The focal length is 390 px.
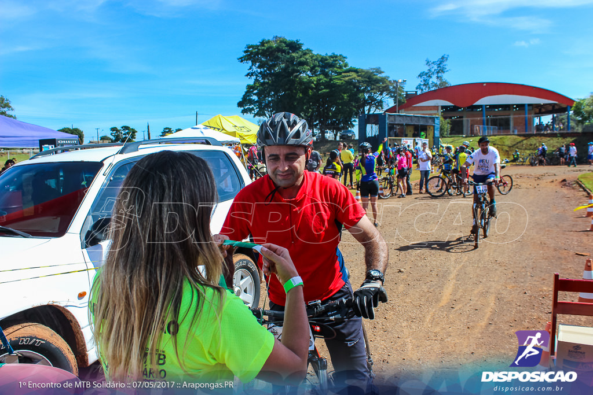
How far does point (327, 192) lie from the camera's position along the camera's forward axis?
264 cm

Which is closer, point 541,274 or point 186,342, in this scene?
point 186,342

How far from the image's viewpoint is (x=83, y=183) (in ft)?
12.1

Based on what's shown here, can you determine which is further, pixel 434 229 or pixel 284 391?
pixel 434 229

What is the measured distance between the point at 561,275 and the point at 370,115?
36440 millimetres

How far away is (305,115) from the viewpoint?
178 ft

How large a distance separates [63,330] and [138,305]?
221cm

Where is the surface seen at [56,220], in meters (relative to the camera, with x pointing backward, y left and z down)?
(-3.51, 2.18, 0.20)

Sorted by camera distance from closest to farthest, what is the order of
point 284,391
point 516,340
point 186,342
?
point 186,342, point 284,391, point 516,340

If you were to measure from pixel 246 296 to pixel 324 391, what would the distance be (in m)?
2.78

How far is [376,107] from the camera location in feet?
199

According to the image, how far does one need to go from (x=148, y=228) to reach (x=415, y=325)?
405 centimetres

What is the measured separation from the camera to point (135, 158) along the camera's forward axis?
4.00 meters

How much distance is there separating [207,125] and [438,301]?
17.2 meters

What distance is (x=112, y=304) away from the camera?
134cm

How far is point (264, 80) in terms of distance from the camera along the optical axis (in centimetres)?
5150

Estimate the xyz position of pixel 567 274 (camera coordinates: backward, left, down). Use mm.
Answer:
(-5992, -4195, 1193)

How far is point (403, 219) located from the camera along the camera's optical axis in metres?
11.2

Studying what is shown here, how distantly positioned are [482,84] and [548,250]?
57.8 meters

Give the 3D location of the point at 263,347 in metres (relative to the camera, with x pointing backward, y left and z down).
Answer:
(-1.29, 0.11, 0.50)

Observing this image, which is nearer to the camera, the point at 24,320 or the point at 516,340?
the point at 24,320

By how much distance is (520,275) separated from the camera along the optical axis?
6.09m

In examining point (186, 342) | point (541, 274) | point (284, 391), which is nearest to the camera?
point (186, 342)
